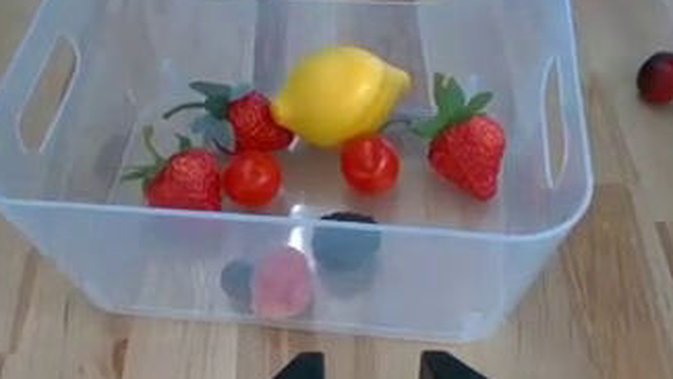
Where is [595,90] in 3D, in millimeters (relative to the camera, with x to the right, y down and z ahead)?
(128, -49, 347)

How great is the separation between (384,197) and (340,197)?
19mm

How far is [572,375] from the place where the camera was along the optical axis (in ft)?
0.82

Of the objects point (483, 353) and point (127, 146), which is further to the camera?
point (127, 146)

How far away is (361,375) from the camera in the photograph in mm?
251

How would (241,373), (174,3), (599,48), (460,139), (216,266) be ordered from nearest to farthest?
(216,266)
(241,373)
(460,139)
(174,3)
(599,48)

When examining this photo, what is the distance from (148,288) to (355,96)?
0.11 metres

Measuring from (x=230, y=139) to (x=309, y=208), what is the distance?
5.1cm

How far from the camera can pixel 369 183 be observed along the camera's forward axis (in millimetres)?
296

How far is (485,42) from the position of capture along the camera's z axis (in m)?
0.34

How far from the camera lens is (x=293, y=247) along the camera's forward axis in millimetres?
215

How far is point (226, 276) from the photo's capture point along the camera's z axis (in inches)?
9.24

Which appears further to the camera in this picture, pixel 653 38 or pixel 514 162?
pixel 653 38

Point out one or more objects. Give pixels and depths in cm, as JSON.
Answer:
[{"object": "tupperware", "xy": [284, 284], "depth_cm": 23.6}]

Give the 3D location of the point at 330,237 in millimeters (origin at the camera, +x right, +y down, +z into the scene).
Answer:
(-2, 15, 207)

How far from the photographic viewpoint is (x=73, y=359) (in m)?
0.26

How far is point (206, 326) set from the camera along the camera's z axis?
0.871 ft

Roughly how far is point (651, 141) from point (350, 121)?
0.15 meters
